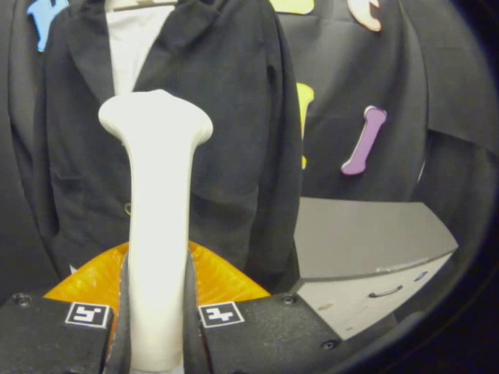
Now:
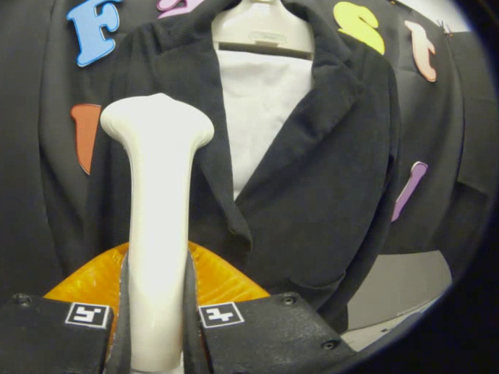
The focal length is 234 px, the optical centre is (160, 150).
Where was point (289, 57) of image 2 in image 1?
[160, 6]
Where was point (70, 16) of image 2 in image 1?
[29, 10]
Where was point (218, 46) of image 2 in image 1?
[111, 11]
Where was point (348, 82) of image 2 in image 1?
[201, 11]
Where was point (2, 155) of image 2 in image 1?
out of view
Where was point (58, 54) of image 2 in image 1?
[21, 44]
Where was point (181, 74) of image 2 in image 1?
[80, 35]
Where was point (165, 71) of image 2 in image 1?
[68, 33]
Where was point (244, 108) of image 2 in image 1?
[125, 47]
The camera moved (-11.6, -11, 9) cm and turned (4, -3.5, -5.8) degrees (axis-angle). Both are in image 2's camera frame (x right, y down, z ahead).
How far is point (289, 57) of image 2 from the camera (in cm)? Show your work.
Match in image 1: (160, 6)
Lens distortion: too large to triangulate
Estimated depth ≈ 23.1 cm
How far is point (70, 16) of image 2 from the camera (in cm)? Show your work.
Match in image 1: (29, 10)
Lens distortion: too large to triangulate
Estimated depth ≈ 79.4 cm
